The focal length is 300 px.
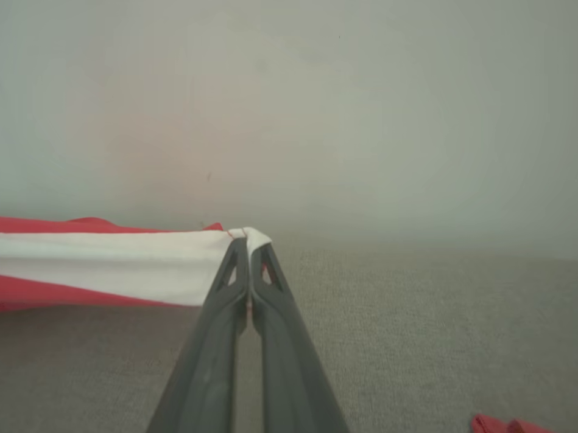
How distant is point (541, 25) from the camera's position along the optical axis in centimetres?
30.1

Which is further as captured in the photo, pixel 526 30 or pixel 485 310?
pixel 526 30

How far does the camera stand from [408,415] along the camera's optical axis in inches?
6.92

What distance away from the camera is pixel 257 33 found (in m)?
0.32

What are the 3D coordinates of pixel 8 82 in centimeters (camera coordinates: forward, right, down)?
(36.8, -37.7, -18.3)

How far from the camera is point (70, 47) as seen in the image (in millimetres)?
340

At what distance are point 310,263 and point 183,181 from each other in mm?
243

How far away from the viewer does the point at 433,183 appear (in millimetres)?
401

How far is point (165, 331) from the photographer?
21.8 cm

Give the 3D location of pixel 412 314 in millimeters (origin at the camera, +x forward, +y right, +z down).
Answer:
(243, 98, 79)

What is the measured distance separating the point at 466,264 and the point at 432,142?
0.500ft

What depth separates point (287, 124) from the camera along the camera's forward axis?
374 millimetres

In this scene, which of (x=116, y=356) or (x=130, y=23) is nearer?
(x=116, y=356)

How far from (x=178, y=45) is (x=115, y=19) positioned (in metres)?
0.07

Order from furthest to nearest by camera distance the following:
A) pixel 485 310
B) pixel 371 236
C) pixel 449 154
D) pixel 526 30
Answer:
pixel 371 236, pixel 449 154, pixel 526 30, pixel 485 310

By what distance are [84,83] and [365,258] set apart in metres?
0.40

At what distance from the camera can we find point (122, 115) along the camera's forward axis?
1.253ft

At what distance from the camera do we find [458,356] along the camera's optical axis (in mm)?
211

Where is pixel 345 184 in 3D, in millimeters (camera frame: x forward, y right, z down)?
(412, 74, -43)

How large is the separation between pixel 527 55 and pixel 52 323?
0.51m

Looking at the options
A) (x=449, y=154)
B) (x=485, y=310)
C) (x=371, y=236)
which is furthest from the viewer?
(x=371, y=236)

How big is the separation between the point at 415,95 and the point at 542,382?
28.5cm
